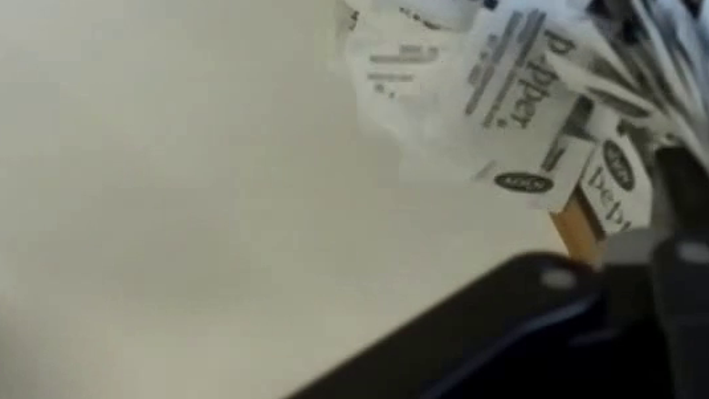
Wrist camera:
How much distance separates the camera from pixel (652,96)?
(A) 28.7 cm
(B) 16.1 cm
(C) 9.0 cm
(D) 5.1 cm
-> B
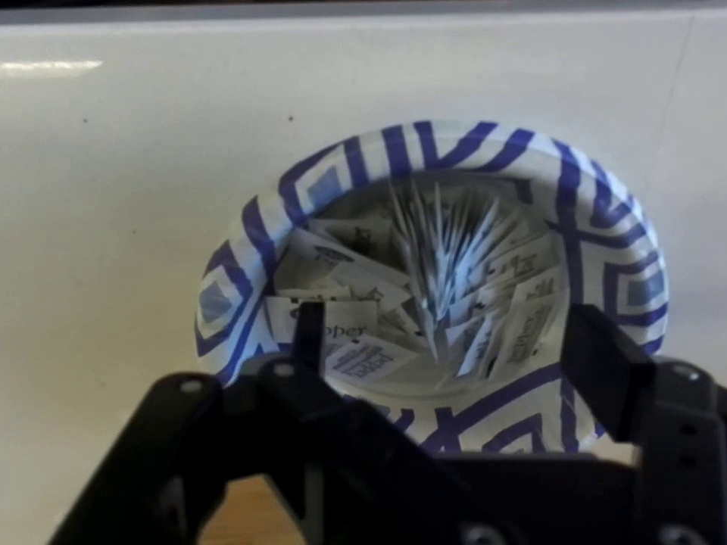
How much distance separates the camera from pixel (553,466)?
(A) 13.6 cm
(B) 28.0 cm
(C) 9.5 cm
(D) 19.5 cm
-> C
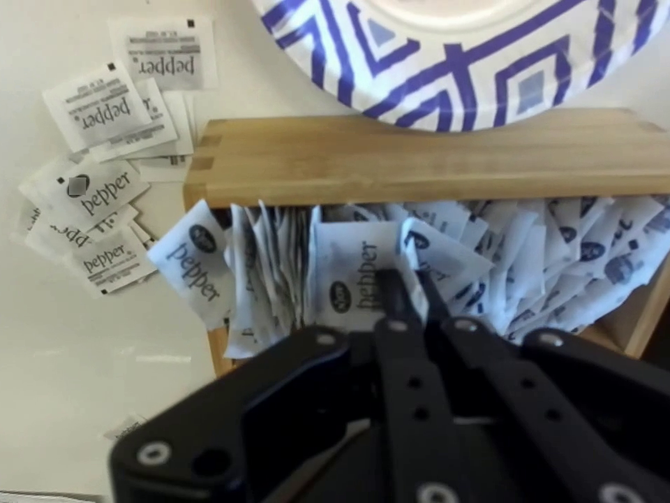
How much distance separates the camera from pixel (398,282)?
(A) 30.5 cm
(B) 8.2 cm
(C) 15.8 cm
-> C
